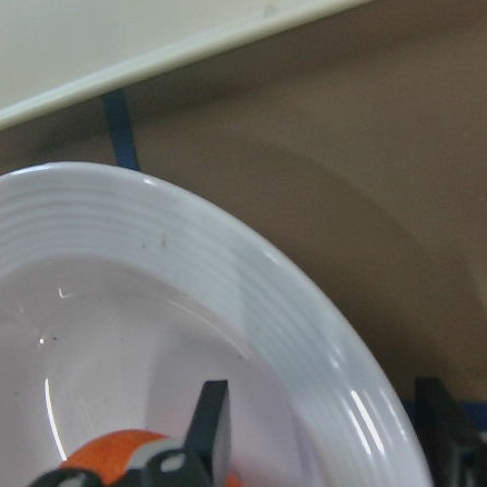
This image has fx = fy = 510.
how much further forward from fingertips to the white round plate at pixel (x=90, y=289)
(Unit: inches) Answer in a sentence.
Measured along the approach axis, the fingertips are short of the white round plate at pixel (x=90, y=289) by 1.1 inches.
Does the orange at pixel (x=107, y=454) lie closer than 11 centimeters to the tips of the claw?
yes
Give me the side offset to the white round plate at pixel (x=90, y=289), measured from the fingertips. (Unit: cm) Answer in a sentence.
The off-center distance of the white round plate at pixel (x=90, y=289) from the gripper centerline is 8.1 centimeters to the left.
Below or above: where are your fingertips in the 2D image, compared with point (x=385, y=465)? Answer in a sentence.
The fingertips appear above point (x=385, y=465) in the 2D image.
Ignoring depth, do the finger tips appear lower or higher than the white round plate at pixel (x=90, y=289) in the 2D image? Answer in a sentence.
In the 2D image, the finger tips appear lower than the white round plate at pixel (x=90, y=289).
